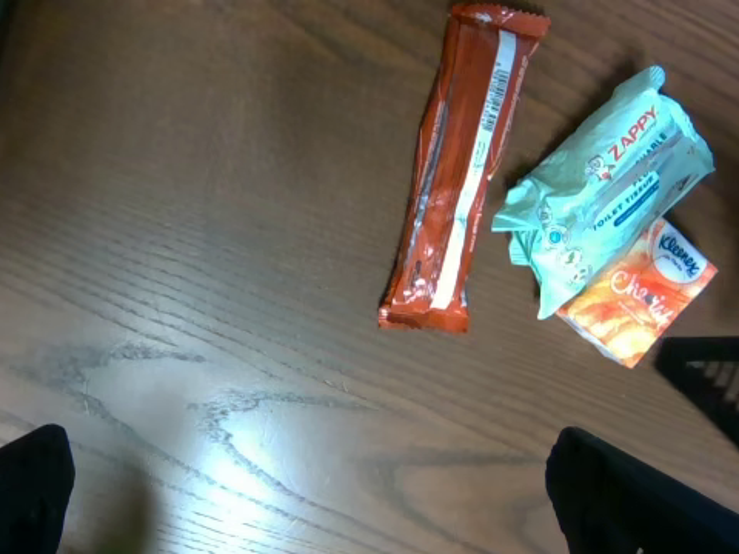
Question: Which arrow key, left or right, moves a cursor on this image from the teal pack at [624, 168] toward the glossy red snack packet at [494, 33]?
Answer: left

Question: Turn the picture a quarter turn clockwise: would the teal pack at [624, 168] be above or below the glossy red snack packet at [494, 33]?
Answer: below

Question: When a scanner sweeps this picture from top to bottom, does it reach the teal pack at [624, 168] earlier than the glossy red snack packet at [494, 33]?
Answer: no

Question: To centre the orange box at [621, 314] in a zoomed-in view, which direction should the image itself be dragged, right or left?
Answer: left

